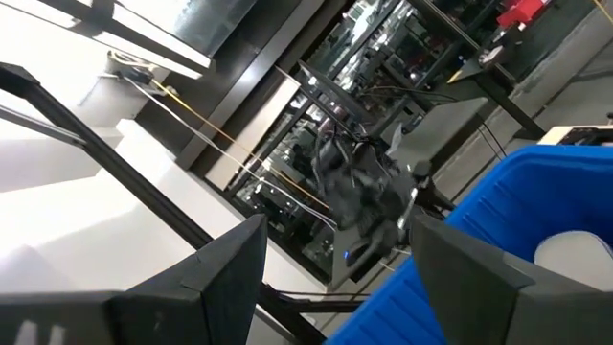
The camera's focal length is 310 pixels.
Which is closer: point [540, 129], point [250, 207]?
Point [540, 129].
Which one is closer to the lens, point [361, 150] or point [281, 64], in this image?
Point [361, 150].
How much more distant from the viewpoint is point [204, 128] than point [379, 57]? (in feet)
About 6.6 ft.
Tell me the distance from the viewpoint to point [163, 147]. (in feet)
About 12.5 ft.
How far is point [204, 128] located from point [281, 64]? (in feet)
About 3.9 ft.
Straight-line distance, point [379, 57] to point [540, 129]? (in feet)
About 5.6 ft.
